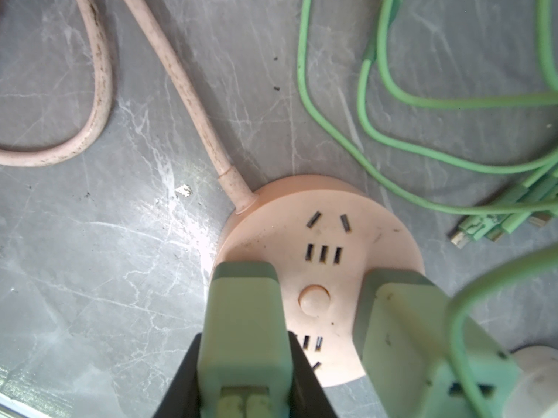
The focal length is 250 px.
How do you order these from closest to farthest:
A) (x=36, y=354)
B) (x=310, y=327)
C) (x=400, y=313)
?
1. (x=400, y=313)
2. (x=310, y=327)
3. (x=36, y=354)

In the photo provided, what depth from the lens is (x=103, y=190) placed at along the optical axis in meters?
0.116

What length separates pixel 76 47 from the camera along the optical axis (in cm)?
9.6

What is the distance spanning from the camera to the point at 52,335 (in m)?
0.138

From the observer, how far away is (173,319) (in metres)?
0.143

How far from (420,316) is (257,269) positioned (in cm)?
5.7

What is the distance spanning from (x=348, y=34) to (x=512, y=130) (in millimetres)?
88

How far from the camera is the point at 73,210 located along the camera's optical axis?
11.7 centimetres

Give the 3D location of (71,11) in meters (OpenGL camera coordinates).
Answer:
(-0.087, 0.077, -0.092)

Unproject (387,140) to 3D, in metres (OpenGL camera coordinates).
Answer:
(0.049, 0.030, -0.123)

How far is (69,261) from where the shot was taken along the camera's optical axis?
4.92 inches

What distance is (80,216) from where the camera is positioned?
0.388 ft

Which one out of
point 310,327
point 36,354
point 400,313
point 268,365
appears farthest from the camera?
point 36,354

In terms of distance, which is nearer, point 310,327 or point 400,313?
point 400,313

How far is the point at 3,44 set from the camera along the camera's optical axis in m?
0.092

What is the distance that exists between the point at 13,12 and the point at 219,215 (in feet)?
0.394

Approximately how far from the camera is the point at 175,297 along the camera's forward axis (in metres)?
0.139

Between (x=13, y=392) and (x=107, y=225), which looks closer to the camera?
(x=107, y=225)

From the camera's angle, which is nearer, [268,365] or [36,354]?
[268,365]

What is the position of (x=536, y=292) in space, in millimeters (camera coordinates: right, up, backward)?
(142, -43, -162)

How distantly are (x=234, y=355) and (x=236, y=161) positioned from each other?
0.080 meters

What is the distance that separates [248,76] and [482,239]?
0.471 feet

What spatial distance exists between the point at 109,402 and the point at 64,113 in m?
0.176
